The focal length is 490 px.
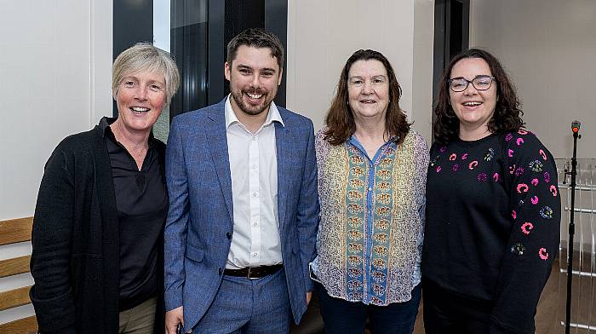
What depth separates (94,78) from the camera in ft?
7.63

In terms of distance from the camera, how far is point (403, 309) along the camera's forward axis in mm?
1989

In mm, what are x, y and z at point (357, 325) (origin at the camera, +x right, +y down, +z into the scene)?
(243, 653, 2021)

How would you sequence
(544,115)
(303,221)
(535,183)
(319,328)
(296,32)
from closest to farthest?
(535,183) → (303,221) → (319,328) → (296,32) → (544,115)

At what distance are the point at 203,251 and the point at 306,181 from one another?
0.49m

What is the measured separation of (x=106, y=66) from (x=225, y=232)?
1139 millimetres

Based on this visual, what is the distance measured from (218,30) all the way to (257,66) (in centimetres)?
138

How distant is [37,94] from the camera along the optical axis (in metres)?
2.15

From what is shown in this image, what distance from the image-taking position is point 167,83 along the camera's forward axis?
180cm

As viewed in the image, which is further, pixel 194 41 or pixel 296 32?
pixel 296 32

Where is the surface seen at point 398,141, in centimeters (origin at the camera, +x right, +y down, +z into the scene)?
(40, -10, 195)

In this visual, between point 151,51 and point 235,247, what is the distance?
78cm

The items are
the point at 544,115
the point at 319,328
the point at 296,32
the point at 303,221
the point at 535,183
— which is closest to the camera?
the point at 535,183

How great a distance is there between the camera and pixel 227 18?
3.07 m

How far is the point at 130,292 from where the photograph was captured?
172 centimetres

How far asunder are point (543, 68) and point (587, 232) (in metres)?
2.09

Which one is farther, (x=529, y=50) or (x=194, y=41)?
(x=529, y=50)

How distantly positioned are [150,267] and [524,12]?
6.14m

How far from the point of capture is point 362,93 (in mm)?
1934

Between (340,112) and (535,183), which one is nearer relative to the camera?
(535,183)

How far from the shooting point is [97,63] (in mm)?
2332

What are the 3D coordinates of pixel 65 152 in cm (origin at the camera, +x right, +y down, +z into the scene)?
(-75, -5, 159)

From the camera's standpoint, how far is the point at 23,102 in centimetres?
211
